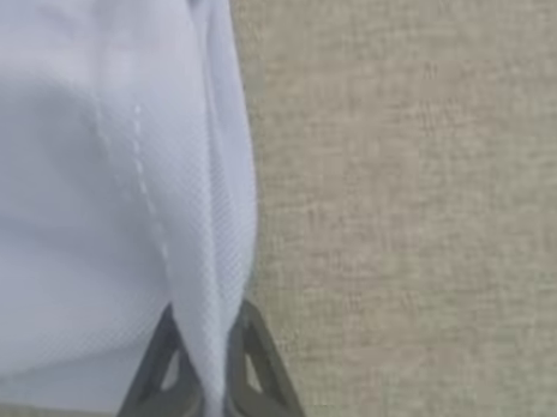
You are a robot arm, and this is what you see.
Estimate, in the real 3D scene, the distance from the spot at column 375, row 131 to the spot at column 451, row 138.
0.7 inches

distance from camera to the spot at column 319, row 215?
5.6 inches

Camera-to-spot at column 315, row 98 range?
5.9 inches

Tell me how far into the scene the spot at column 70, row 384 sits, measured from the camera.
5.1 inches

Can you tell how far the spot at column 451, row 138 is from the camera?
5.8 inches

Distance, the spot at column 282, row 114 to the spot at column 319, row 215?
1.0 inches

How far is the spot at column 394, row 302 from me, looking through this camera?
5.5 inches

